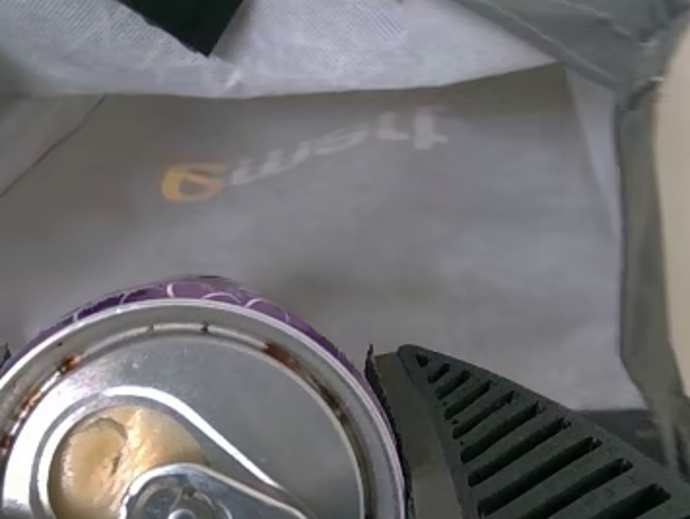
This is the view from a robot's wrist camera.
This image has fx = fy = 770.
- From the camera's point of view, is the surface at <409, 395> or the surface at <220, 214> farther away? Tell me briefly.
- The surface at <220, 214>, by depth.
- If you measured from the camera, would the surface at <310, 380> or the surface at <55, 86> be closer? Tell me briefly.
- The surface at <310, 380> is nearer the lens.
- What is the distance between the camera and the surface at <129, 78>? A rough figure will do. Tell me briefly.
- It's roughly 0.26m from the lens.
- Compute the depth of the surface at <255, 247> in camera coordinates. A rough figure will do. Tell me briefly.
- Close to 0.41m.
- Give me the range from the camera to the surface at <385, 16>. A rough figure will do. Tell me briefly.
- I'd say 0.23m.
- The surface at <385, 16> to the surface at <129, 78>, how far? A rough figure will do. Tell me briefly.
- It's about 0.09m.
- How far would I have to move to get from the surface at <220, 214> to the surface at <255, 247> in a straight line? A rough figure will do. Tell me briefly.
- It comes to 0.03m.
